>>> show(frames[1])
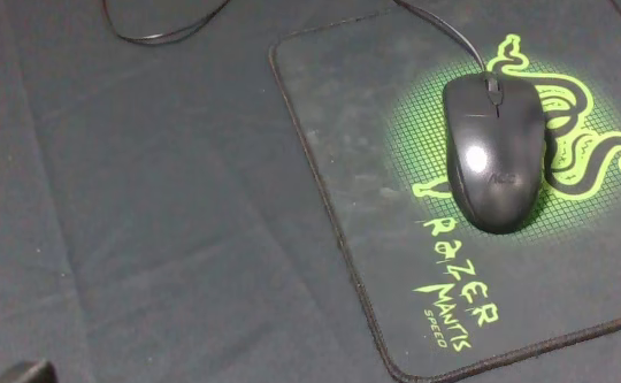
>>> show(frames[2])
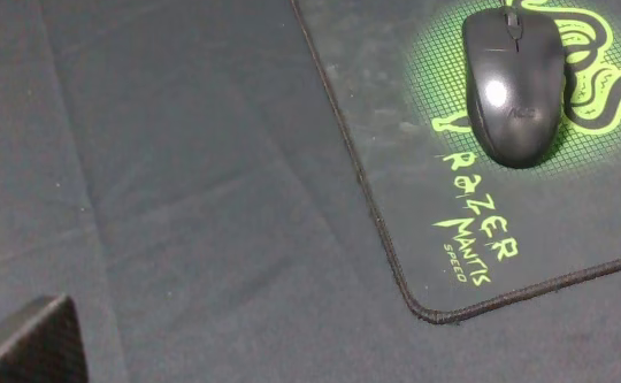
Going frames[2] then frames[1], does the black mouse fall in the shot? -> yes
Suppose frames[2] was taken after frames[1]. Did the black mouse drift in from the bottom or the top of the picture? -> the bottom
